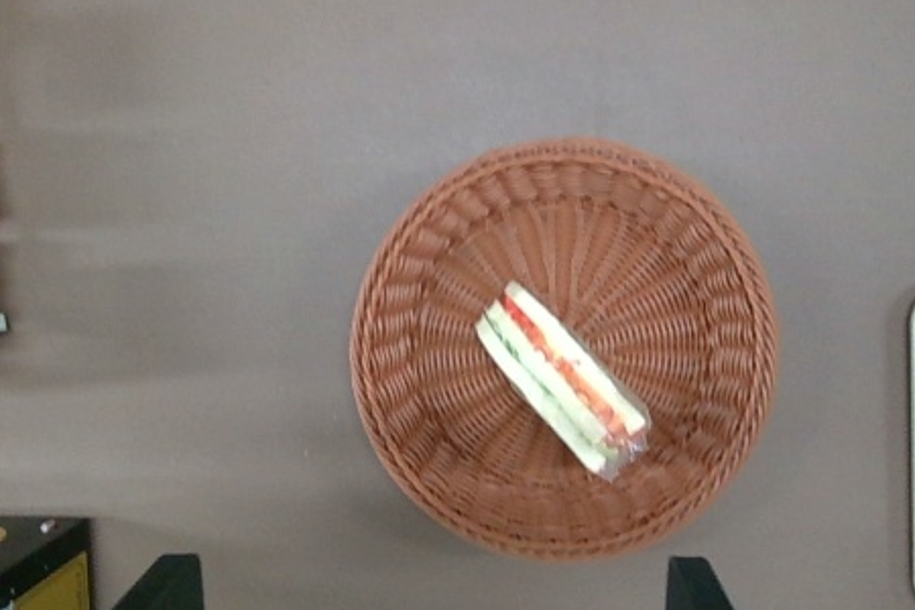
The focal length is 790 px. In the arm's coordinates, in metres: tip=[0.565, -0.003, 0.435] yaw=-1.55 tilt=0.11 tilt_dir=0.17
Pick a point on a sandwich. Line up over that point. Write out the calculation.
Sandwich: at (562, 379)
Spot straight below the gripper: (488, 357)
Offset right in the image ≈ 0.048 m
Offset up in the image ≈ -0.010 m
Image right, in the arm's axes = (cos(yaw), sin(yaw)) = (cos(-1.55), sin(-1.55)) = (0.021, -1.000)
Image up, in the arm's axes = (-sin(yaw), cos(yaw)) = (1.000, 0.021)
Move = offset right * image right + offset up * image up = 0.048 * (0.021, -1.000) + (-0.010) * (1.000, 0.021) = (-0.009, -0.048) m
Target = tip + move = (0.565, -0.003) + (-0.009, -0.048) = (0.556, -0.051) m
Length of the move = sqrt((-0.009)^2 + (-0.048)^2) = 0.049 m
Lined up before the move (within 0.02 m)? 0.049 >= 0.02, so no
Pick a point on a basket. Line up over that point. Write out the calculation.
Basket: at (434, 242)
Spot straight below the gripper: (488, 357)
Offset right in the image ≈ -0.038 m
Offset up in the image ≈ 0.080 m
Image right, in the arm's axes = (cos(yaw), sin(yaw)) = (cos(-1.55), sin(-1.55)) = (0.021, -1.000)
Image up, in the arm's axes = (-sin(yaw), cos(yaw)) = (1.000, 0.021)
Move = offset right * image right + offset up * image up = -0.038 * (0.021, -1.000) + 0.080 * (1.000, 0.021) = (0.079, 0.040) m
Target = tip + move = (0.565, -0.003) + (0.079, 0.040) = (0.644, 0.037) m
Length of the move = sqrt(0.079^2 + 0.040^2) = 0.089 m
Lined up before the move (within 0.02 m)? 0.089 >= 0.02, so no
